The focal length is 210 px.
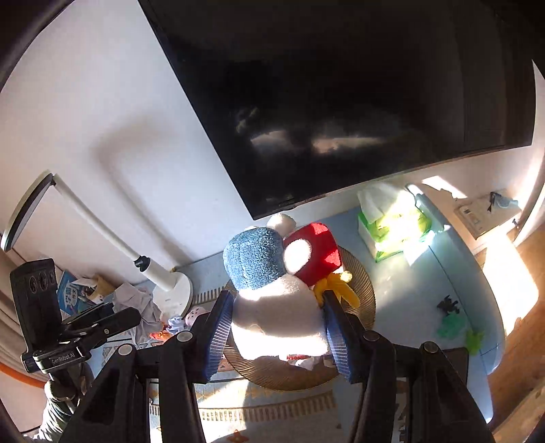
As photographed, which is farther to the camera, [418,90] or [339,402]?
[339,402]

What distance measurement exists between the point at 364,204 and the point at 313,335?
33.0cm

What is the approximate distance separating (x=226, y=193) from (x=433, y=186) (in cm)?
54.9

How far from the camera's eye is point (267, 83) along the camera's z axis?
0.186 metres

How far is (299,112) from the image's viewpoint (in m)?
0.217

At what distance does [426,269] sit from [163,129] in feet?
1.791

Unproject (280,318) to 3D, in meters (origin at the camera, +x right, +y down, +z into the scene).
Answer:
(0.003, 0.040, 0.105)

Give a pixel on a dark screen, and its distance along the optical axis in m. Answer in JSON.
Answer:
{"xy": [341, 102], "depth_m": 0.209}

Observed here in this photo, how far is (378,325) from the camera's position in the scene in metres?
0.310

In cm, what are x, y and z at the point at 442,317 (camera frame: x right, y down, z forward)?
(29.7, 13.5, 26.6)

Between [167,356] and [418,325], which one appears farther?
[418,325]

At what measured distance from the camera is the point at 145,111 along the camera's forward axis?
24.7cm

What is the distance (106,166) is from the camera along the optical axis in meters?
0.297

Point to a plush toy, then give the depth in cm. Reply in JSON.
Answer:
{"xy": [273, 307], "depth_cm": 10.6}

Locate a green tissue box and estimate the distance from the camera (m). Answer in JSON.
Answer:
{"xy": [392, 228], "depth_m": 0.346}

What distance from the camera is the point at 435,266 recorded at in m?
0.327

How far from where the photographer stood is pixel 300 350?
10.5 cm

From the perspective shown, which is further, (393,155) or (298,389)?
(393,155)

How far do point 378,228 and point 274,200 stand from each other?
0.204 m

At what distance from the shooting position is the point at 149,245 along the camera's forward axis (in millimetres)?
474
